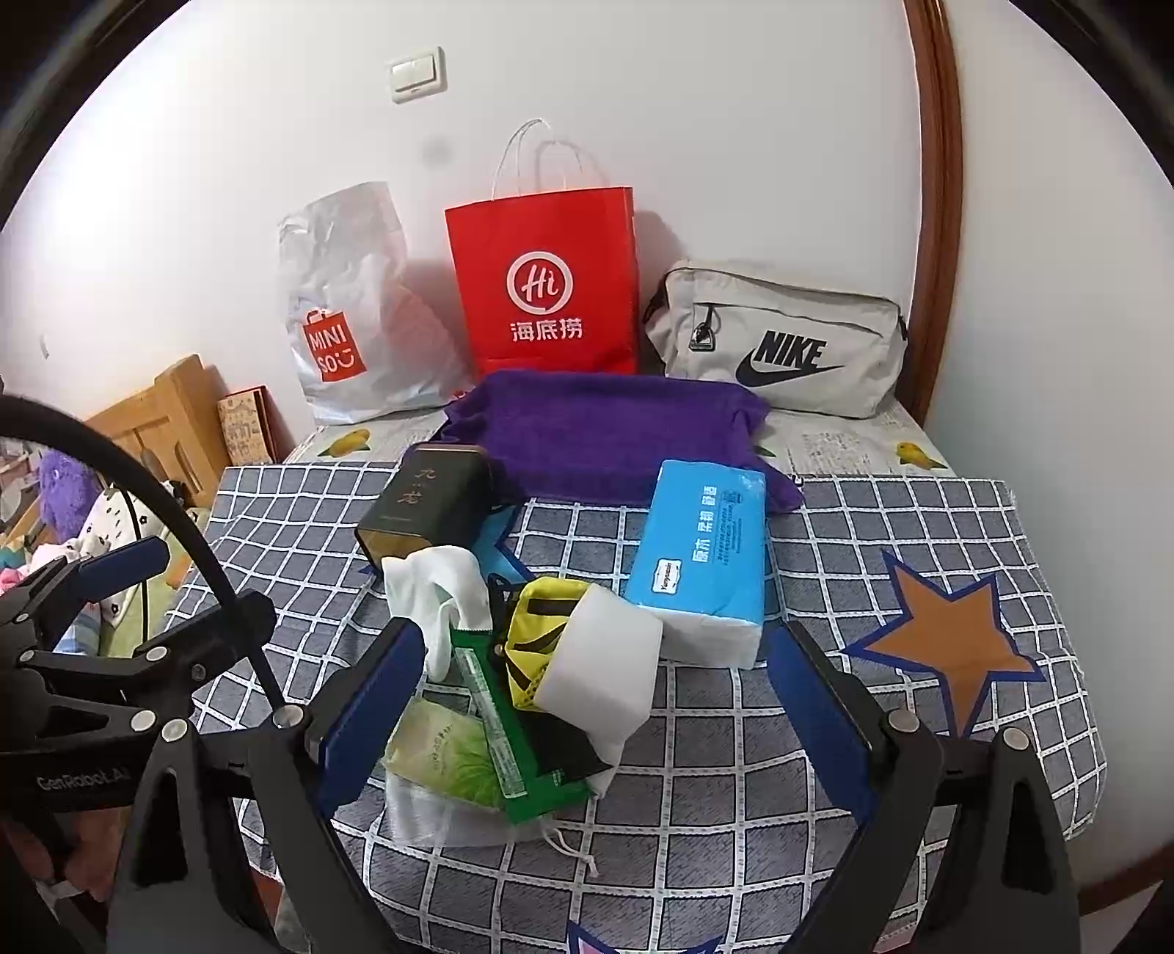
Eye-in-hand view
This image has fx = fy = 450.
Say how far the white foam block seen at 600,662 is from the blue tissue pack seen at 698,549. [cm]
approx 10.8 centimeters
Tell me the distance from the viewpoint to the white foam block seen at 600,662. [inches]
Looks like 8.5 inches.
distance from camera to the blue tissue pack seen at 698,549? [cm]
Close to 28.8 centimeters.
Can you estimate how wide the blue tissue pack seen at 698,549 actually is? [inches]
I'd estimate 3.3 inches.
